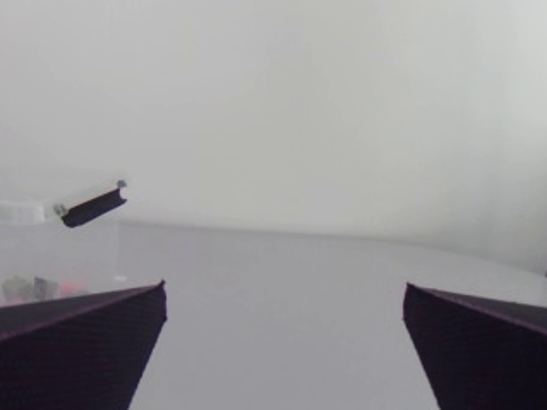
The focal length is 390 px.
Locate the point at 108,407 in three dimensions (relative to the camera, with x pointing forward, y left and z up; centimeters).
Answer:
(6.9, 3.5, -4.2)

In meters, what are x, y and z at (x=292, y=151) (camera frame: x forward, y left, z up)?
(0.781, -0.038, 0.107)

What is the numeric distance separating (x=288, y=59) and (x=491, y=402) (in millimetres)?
751

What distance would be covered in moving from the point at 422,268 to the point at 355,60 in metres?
0.42

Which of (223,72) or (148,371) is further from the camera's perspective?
(223,72)

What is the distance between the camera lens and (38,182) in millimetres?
448

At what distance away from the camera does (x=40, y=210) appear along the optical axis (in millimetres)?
267

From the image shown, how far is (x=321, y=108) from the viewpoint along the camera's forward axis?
75.8 cm

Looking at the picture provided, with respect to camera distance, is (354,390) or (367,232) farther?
(367,232)

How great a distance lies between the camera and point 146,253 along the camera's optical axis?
2.147 ft

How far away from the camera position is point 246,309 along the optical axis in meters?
0.49

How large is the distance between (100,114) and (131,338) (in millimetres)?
802

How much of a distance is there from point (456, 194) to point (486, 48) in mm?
334

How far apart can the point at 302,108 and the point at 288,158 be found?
0.342 feet

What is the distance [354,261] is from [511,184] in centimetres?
45.0

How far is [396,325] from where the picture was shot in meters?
0.46

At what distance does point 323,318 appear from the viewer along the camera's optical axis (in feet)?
1.57

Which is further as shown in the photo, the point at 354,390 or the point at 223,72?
the point at 223,72

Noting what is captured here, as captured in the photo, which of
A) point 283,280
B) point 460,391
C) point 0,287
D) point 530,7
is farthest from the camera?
point 530,7

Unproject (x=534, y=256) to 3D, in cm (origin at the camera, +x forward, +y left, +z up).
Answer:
(82.5, -65.8, -13.6)

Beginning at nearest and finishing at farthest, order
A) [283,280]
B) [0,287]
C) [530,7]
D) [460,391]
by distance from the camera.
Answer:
1. [460,391]
2. [0,287]
3. [283,280]
4. [530,7]

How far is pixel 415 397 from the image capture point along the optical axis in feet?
1.07

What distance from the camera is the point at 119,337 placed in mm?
75
